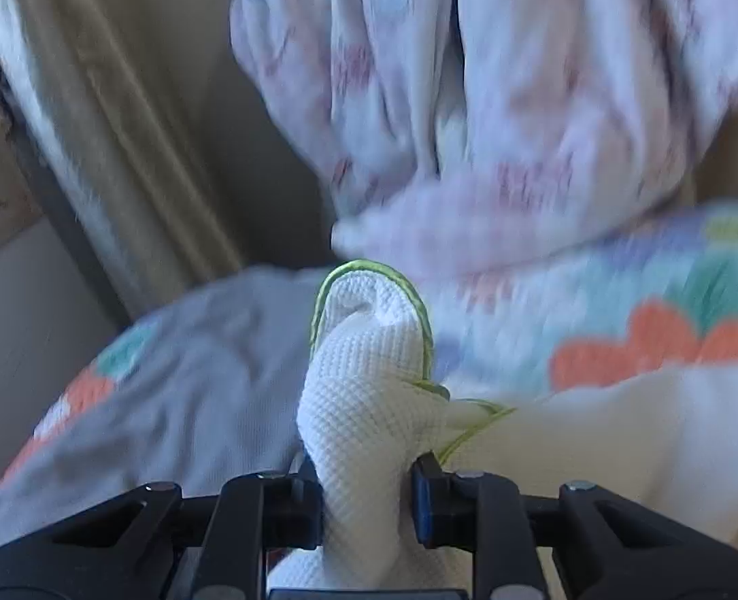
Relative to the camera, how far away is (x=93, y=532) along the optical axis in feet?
0.245

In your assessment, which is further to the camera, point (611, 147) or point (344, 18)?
point (344, 18)

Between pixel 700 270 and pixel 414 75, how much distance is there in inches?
13.72

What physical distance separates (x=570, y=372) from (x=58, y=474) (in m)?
0.361

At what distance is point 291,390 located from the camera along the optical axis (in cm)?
34.8

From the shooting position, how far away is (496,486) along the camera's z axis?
97 mm

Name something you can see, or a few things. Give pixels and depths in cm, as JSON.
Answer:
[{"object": "grey cloth", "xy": [195, 389], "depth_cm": 37.9}, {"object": "flowered quilt", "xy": [698, 335], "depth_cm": 29.4}]

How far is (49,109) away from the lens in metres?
0.647

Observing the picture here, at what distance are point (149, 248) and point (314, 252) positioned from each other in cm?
38.1

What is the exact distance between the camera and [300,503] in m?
0.101

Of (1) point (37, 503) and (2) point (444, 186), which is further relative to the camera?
(2) point (444, 186)

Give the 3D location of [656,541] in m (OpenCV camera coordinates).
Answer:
(0.050, 0.041, 0.071)

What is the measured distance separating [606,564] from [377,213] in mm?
441

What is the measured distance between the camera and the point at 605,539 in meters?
0.071

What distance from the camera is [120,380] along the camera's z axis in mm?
442

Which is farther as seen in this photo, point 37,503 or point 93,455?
point 93,455

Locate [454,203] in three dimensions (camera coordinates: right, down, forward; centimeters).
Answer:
(7.4, -8.4, 43.6)

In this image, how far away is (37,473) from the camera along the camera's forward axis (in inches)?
11.68
